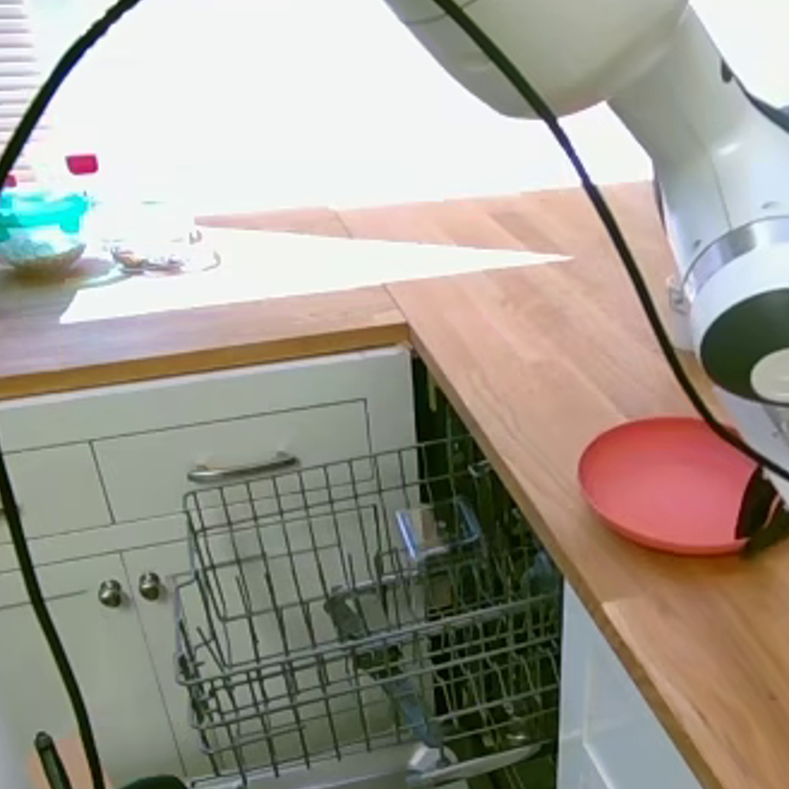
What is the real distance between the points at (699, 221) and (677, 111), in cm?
5.9
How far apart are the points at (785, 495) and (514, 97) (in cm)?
39.7
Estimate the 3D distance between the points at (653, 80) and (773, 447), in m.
0.283
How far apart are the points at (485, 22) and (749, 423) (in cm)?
41.9
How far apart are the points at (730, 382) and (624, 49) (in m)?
0.211
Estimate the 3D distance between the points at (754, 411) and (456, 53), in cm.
39.8
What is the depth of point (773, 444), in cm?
66.5
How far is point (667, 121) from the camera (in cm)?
50.1
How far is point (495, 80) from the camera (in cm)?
34.8
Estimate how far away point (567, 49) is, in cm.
33.3
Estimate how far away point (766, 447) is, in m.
0.674
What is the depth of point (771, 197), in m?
0.501
